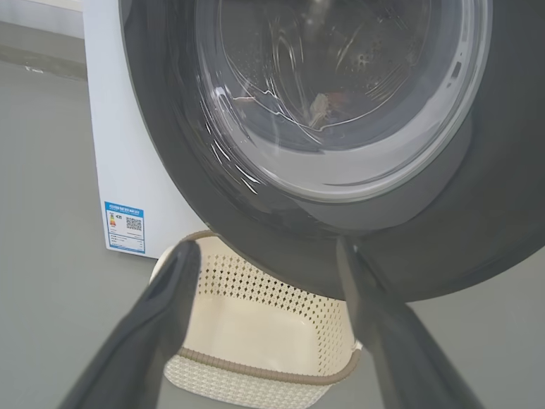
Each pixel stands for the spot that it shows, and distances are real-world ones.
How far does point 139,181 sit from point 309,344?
1.215 ft

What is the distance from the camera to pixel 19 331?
48.9 centimetres

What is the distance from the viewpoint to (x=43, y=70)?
1.06 m

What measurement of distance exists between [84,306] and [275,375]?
1.094ft

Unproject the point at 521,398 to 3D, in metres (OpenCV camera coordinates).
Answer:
(0.414, 0.324, 0.570)

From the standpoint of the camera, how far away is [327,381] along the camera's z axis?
0.40 m

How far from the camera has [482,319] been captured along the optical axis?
2.288 ft

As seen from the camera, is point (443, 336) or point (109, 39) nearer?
point (109, 39)

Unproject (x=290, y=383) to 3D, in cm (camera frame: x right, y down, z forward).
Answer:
(2.1, 19.7, 39.0)

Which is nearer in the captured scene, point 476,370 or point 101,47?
point 101,47

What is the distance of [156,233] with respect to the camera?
22.70 inches

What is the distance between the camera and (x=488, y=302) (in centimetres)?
73.9

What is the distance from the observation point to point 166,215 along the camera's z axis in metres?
0.55

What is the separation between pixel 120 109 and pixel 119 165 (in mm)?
90

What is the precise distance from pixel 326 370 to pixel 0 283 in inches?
20.09

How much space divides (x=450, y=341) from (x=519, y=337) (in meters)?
0.17

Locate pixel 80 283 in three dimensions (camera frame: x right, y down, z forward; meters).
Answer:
(-0.312, 0.129, 0.569)

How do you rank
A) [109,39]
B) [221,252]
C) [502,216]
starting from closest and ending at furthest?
1. [502,216]
2. [109,39]
3. [221,252]

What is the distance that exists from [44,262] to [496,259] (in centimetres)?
64.3

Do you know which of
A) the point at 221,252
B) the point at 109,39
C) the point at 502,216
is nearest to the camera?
the point at 502,216

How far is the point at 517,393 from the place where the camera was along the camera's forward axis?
1.893 ft

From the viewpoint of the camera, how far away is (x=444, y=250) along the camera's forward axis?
0.28 meters
